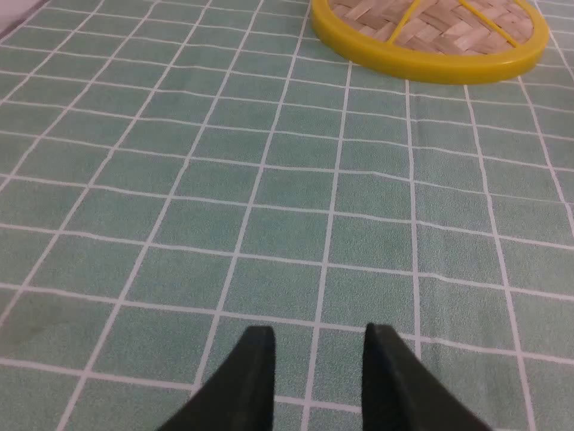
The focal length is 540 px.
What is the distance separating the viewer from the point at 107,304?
0.844 feet

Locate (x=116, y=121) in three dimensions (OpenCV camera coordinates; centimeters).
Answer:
(-11.4, -6.3, 36.6)

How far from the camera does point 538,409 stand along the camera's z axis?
0.232m

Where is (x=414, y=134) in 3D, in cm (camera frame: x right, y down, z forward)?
(9.0, -5.7, 38.1)

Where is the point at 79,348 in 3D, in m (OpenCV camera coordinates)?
(-0.091, 0.058, 0.239)

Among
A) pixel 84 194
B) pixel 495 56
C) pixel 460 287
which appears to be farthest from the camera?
pixel 495 56

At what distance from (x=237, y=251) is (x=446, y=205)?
0.132 m

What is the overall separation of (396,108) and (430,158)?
6.3 cm

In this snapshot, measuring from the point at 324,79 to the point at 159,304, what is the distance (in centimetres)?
24.3

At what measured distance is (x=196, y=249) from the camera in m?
0.286

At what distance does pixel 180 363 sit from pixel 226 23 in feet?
1.138

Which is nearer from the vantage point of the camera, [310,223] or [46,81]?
[310,223]

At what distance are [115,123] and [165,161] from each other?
0.053m

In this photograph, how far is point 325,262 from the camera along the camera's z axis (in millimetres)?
286

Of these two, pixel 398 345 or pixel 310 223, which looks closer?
pixel 398 345

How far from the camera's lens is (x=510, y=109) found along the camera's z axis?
41.7 cm

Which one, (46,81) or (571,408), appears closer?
(571,408)

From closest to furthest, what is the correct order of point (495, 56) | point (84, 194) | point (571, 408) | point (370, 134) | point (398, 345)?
1. point (398, 345)
2. point (571, 408)
3. point (84, 194)
4. point (370, 134)
5. point (495, 56)

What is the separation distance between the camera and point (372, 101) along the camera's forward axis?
1.343ft

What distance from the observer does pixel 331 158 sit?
0.353m

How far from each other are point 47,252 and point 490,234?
0.792 feet

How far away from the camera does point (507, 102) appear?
423mm

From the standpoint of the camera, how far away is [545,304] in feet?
0.903
